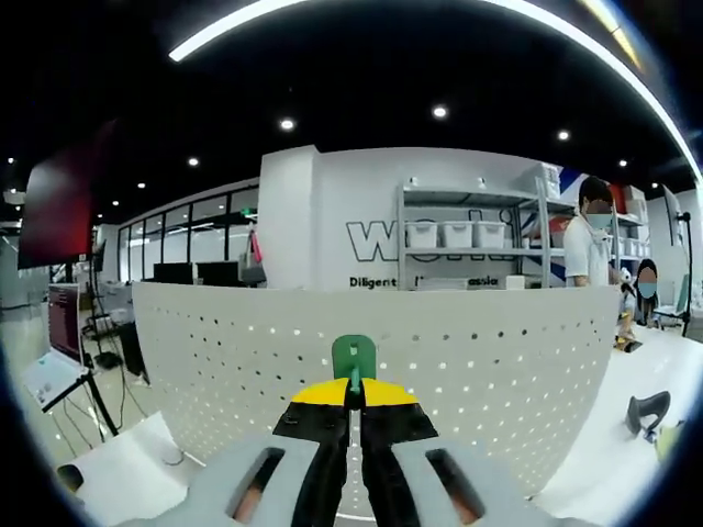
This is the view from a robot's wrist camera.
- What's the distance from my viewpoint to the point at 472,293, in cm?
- Roughly 17.1 centimeters.
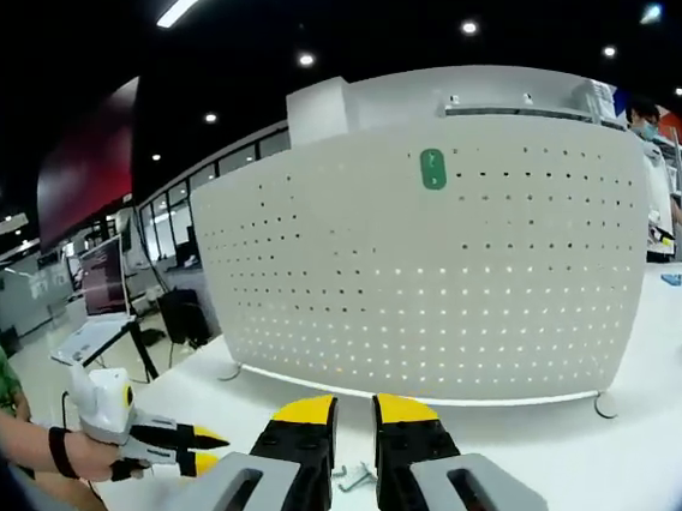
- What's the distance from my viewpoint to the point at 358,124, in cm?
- Roughly 260.0 centimeters.
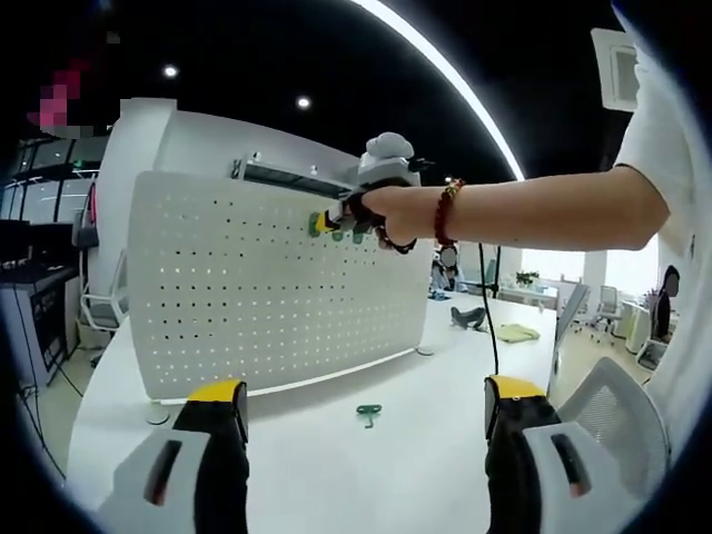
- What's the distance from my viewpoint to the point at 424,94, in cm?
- Roughly 217.5 centimeters.
